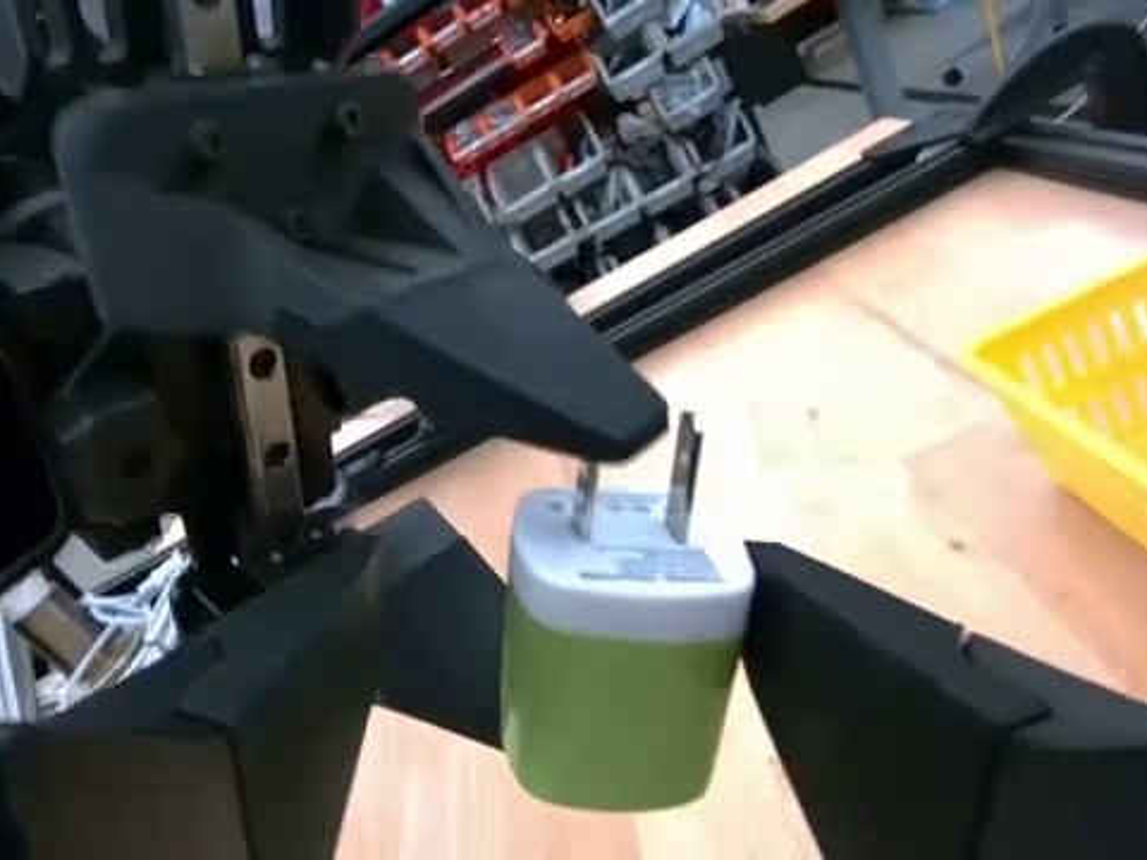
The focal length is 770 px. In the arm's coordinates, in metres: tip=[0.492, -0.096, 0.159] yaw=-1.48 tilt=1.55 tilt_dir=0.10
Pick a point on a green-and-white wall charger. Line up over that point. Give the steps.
Green-and-white wall charger: at (624, 650)
Spot straight below the gripper: (554, 565)
Offset right in the picture ~ 0.006 m
Offset up in the picture ~ -0.021 m
Picture right, in the arm's axes = (cos(yaw), sin(yaw)) = (cos(-1.48), sin(-1.48)) = (0.091, -0.996)
Picture up, in the arm's axes = (-sin(yaw), cos(yaw)) = (0.996, 0.091)
Move = offset right * picture right + offset up * picture up = 0.006 * (0.091, -0.996) + (-0.021) * (0.996, 0.091) = (-0.020, -0.008) m
Target = tip + move = (0.492, -0.096) + (-0.020, -0.008) = (0.472, -0.104) m
Distance to move = sqrt((-0.020)**2 + (-0.008)**2) = 0.022 m
Already lined up (within 0.02 m)? 0.022 >= 0.02, so no
